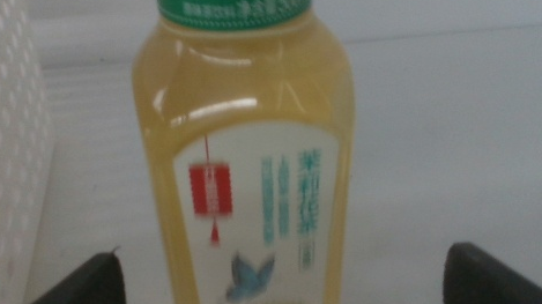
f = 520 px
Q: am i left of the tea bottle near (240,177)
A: no
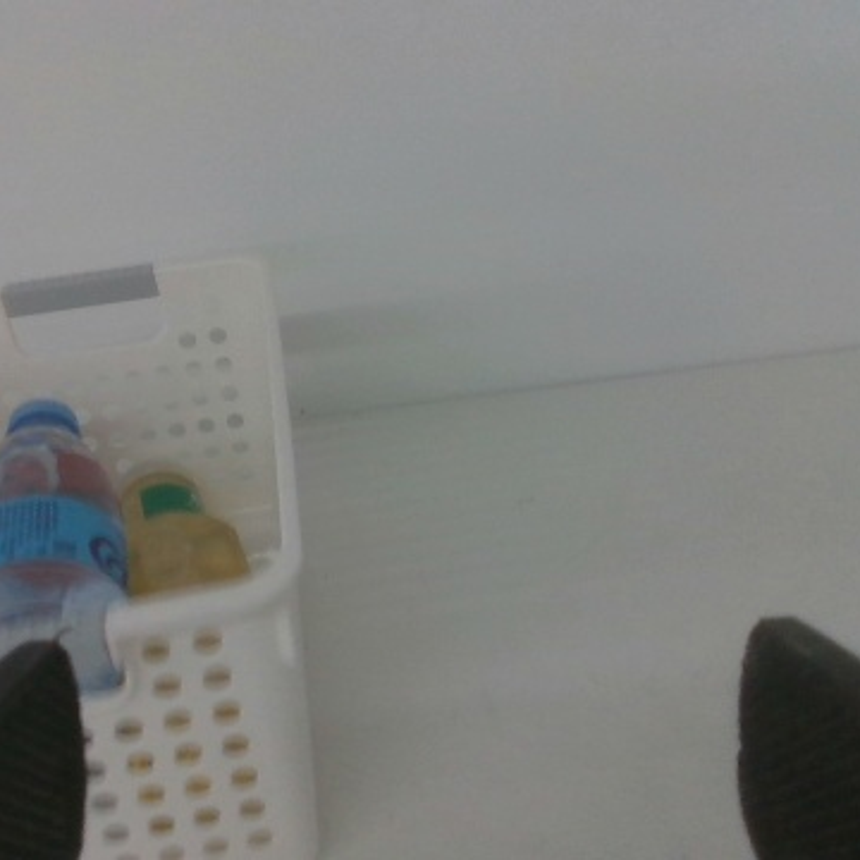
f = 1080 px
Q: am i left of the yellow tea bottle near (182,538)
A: no
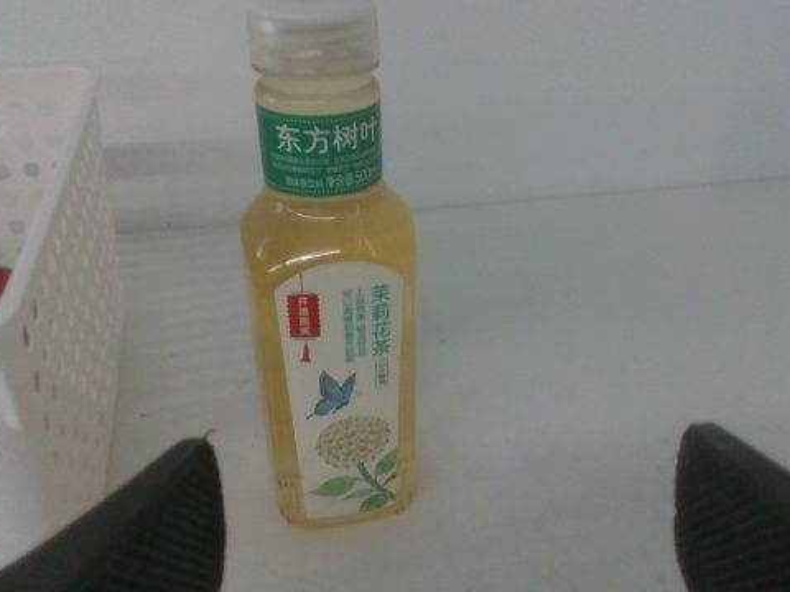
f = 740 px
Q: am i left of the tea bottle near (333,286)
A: no
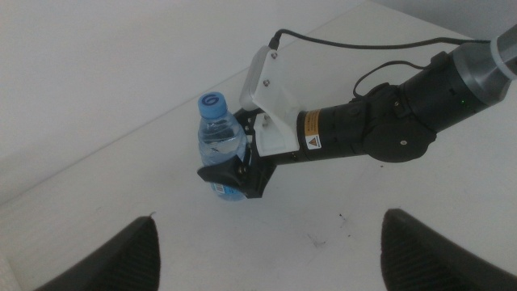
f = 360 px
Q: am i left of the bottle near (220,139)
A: no
